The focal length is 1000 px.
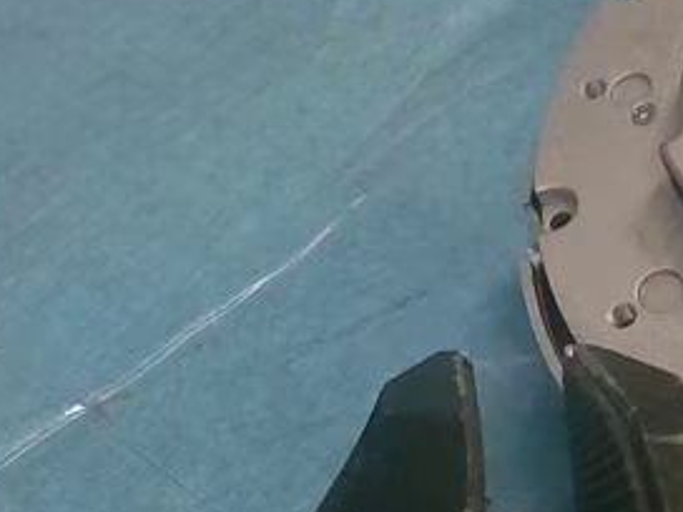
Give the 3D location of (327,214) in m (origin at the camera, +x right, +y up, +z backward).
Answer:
(-0.002, 0.007, -0.166)

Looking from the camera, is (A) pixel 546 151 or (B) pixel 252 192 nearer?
(A) pixel 546 151

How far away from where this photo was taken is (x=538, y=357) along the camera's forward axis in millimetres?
137

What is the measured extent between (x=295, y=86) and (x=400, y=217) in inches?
1.74

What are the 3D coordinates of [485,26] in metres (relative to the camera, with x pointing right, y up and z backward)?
(0.029, 0.045, -0.195)

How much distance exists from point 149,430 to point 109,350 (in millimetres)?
18

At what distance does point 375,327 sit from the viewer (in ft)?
0.481

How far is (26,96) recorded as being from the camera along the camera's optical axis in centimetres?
20.9

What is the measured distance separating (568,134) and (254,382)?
0.057m

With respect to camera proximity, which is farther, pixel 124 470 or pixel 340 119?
pixel 340 119

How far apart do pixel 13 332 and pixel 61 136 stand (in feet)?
0.162

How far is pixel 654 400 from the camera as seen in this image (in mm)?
83

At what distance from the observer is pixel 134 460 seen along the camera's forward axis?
13.9cm

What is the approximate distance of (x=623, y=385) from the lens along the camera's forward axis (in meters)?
0.087

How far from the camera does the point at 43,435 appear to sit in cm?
14.6

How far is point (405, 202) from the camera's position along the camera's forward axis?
0.164 m

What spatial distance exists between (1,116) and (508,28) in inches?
4.06

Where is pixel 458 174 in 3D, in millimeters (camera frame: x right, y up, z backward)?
(20, 13, -166)

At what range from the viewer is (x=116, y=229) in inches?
6.85

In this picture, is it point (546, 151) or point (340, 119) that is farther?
point (340, 119)

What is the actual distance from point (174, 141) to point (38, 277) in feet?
0.120
